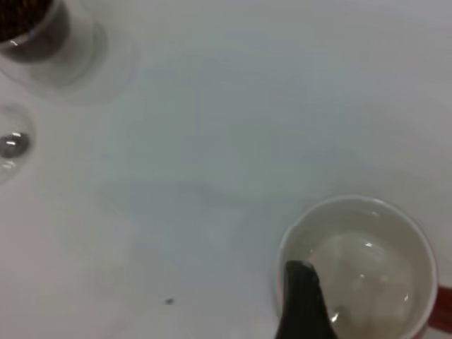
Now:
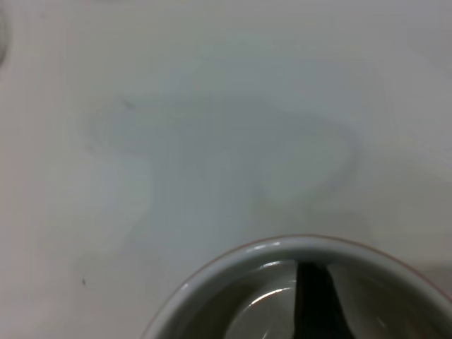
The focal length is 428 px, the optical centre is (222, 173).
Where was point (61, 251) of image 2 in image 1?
[75, 234]
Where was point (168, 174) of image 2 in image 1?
[127, 184]
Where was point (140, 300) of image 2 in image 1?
[119, 250]
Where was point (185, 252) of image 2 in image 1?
[139, 221]
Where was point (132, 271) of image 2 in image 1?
[114, 236]
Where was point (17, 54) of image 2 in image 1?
[36, 136]
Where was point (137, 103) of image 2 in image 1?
[106, 151]
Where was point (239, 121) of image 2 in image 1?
[161, 151]
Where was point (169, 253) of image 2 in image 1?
[132, 223]
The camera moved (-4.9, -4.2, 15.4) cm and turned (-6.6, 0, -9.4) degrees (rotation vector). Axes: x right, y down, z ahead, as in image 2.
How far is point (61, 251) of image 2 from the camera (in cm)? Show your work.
Match in image 1: (75, 234)
Lens distortion: small
Corrected for the turn = (75, 234) rotated by (6.6, 0, 9.4) degrees = (72, 160)
Disparity in y = 160 - 251 = -91 px
Pixels from centre = 160 - 173 = -13 px
Depth = (focal length × move down - pixels from centre × move ahead) / disparity = (428 × (-4.2) - (-13) × 15.4) / (-91) = (-1797.6 - (-200.2)) / (-91) = -1597.4 / (-91) = 17.6 cm
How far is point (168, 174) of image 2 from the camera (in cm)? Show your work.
Match in image 1: (127, 184)
Lens distortion: small
Corrected for the turn = (127, 184) rotated by (6.6, 0, 9.4) degrees = (130, 119)
Disparity in y = 119 - 174 = -55 px
Pixels from centre = 119 - 173 = -54 px
Depth = (focal length × move down - pixels from centre × move ahead) / disparity = (428 × (-4.2) - (-54) × 15.4) / (-55) = (-1797.6 - (-831.6)) / (-55) = -966 / (-55) = 17.6 cm
